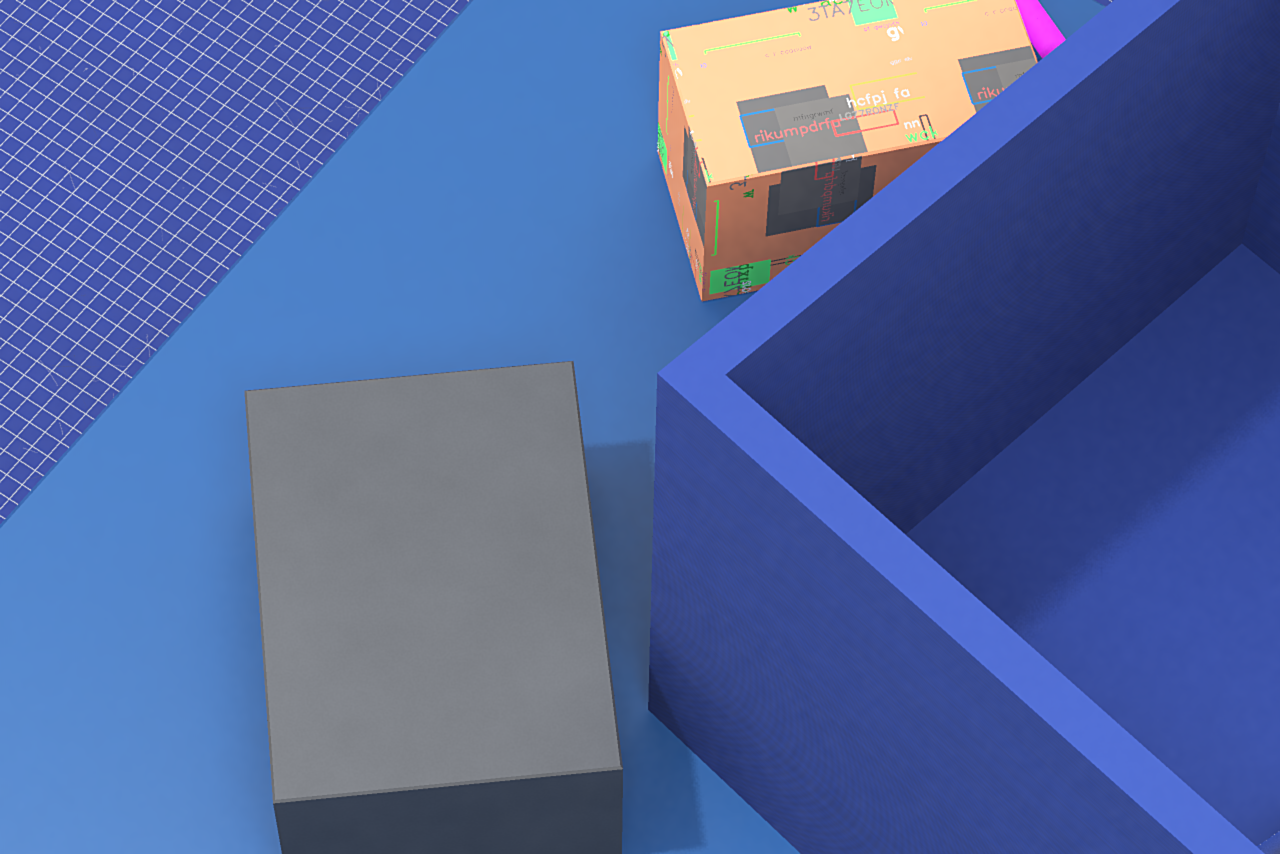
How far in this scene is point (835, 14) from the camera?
1332 mm

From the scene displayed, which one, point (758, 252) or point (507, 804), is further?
point (758, 252)

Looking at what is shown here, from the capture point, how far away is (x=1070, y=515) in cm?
131.4

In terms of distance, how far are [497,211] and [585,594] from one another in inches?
8.25

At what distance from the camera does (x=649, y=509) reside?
1.316m

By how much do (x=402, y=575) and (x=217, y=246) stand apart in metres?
1.001

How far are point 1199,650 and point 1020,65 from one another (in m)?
0.214

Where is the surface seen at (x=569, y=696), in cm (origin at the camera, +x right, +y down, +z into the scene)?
(-2.2, 8.6, 120.2)

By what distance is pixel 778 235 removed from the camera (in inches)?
52.49

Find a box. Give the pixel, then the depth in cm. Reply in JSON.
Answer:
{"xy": [815, 118], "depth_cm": 130.9}

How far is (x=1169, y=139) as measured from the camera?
4.056 ft

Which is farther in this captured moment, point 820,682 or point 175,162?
point 175,162

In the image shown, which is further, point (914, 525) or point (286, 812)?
point (914, 525)

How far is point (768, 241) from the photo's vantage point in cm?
133.5

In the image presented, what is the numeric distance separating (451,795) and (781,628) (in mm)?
129

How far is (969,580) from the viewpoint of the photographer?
1300mm

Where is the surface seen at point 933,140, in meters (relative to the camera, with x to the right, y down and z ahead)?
(0.102, -0.099, 1.305)

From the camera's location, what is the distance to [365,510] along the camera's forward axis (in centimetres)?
123.6
